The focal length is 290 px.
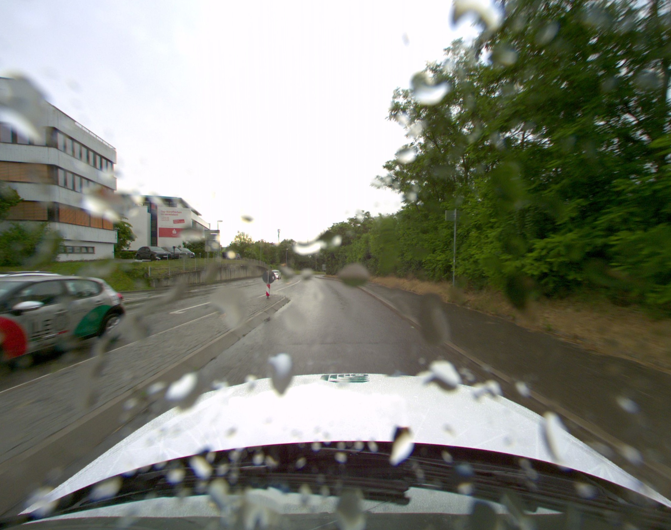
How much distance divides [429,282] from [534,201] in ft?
28.5

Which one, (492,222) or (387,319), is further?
(492,222)

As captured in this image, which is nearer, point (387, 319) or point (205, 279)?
point (387, 319)

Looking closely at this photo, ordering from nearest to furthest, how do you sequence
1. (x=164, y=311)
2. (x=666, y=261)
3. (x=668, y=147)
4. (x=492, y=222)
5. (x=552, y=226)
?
(x=668, y=147)
(x=666, y=261)
(x=552, y=226)
(x=492, y=222)
(x=164, y=311)

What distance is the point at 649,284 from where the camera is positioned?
463 cm

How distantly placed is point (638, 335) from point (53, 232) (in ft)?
119

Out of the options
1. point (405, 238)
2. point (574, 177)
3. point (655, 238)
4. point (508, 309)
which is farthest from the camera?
point (405, 238)

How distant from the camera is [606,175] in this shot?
5974 mm

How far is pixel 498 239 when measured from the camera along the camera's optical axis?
9287 millimetres

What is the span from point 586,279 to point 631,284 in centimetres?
160

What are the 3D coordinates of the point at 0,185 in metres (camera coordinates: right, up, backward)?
(-24.84, 5.81, -22.20)

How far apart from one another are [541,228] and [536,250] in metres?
1.19

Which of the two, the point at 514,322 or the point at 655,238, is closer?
the point at 655,238

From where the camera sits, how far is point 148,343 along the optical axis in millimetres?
5564

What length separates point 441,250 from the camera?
47.1 ft

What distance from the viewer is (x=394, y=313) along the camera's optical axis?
9.36m

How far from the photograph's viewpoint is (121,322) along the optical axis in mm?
6753

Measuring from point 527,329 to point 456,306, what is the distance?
11.6 feet

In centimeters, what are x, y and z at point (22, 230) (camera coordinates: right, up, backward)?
(-2189, 241, -2092)

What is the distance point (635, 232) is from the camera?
16.3 ft

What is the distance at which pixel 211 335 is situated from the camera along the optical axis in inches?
240

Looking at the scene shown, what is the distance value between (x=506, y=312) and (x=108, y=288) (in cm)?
963

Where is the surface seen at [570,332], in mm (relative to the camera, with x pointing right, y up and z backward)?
(4427, -1247, -5465)
